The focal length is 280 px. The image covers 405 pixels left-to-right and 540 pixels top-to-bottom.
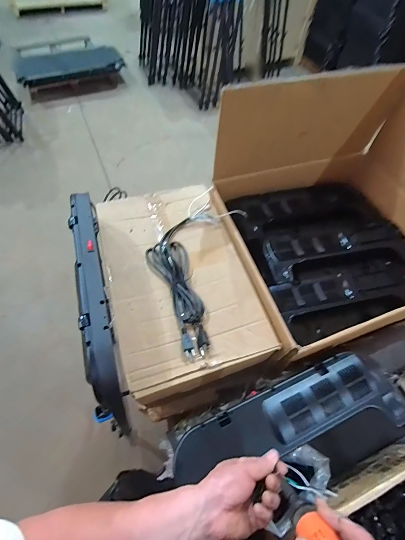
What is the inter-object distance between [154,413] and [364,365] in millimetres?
544

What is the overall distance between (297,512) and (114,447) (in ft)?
3.726

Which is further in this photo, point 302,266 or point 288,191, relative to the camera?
point 288,191

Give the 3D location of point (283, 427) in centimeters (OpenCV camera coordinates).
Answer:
(15.8, 30.8, 54.0)

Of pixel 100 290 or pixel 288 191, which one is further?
pixel 288 191

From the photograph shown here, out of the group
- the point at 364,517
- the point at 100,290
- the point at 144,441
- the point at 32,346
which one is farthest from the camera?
the point at 32,346

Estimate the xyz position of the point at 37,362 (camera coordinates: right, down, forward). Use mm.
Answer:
(-989, 555, 1656)

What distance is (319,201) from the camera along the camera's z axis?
902 millimetres

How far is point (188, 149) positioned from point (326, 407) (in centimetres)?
192.3

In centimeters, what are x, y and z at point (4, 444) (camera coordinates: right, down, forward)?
(-106.1, 93.6, 148.1)

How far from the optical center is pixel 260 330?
628 mm

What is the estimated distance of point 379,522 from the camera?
628mm

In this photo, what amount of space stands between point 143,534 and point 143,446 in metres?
1.057

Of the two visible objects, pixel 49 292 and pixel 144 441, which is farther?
pixel 49 292

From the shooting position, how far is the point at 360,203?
904mm

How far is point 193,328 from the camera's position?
2.122ft

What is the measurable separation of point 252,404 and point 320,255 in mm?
477

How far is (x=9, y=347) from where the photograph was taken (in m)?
1.646

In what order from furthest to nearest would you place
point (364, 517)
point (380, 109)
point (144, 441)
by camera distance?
point (144, 441) → point (380, 109) → point (364, 517)

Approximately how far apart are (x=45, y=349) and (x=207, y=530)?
5.374 feet

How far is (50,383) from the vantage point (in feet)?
5.368

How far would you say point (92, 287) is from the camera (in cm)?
51.9

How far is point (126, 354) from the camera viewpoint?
59.3cm
